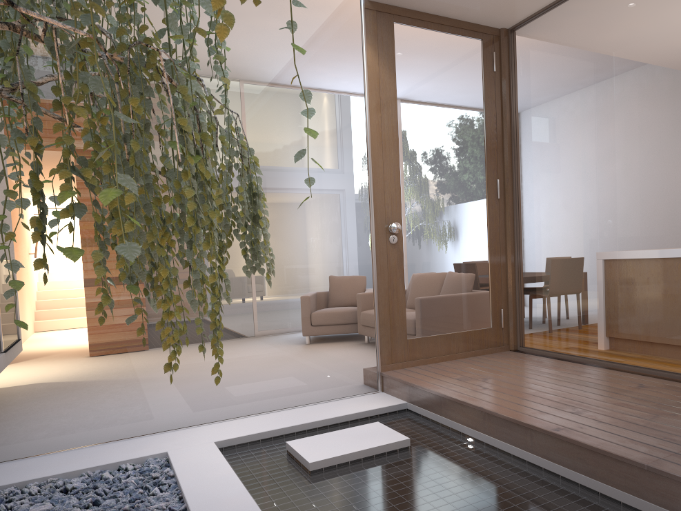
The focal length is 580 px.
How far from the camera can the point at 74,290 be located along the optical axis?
11.3ft

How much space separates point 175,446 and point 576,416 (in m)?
2.04

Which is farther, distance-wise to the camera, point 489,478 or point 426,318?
point 426,318

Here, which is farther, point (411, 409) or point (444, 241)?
point (444, 241)

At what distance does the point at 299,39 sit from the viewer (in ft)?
12.7

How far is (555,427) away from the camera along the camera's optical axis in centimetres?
232

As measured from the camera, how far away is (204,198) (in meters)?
1.25

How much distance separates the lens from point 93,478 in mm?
2979

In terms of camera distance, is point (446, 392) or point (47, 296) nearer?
point (446, 392)

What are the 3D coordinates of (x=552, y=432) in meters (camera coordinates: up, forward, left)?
(-0.74, 2.27, -0.88)

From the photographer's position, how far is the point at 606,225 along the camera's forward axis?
11.2ft

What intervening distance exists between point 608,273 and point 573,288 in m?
0.35

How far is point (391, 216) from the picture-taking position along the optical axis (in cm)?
403

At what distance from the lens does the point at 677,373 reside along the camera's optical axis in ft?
9.47

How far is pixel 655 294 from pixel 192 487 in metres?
2.52

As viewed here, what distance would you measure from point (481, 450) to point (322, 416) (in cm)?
113

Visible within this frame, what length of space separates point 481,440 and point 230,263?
5.94ft

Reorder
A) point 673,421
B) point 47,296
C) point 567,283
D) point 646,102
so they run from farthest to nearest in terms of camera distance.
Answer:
point 567,283, point 47,296, point 646,102, point 673,421

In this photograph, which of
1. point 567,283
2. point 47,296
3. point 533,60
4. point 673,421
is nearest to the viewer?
point 673,421

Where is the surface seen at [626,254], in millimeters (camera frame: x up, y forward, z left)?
(17, 3245, -1702)

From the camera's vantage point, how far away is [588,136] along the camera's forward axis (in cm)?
354

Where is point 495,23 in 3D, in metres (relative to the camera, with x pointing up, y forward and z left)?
(1.72, 4.27, -1.09)

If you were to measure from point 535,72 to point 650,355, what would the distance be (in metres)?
2.20
